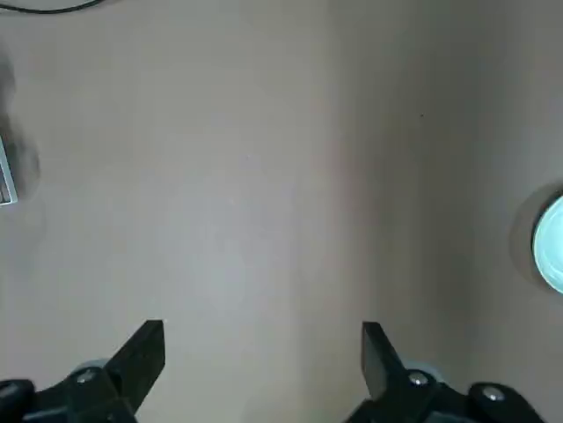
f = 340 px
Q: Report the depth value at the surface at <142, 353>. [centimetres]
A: 12.0 centimetres.
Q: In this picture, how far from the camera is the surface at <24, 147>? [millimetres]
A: 597 millimetres.
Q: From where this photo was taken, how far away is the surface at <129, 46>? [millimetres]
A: 570 millimetres.
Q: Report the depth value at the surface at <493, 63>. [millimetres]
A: 559 millimetres.
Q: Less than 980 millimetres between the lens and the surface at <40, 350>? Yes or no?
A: Yes.
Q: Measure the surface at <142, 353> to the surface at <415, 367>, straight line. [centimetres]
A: 61.9 centimetres.
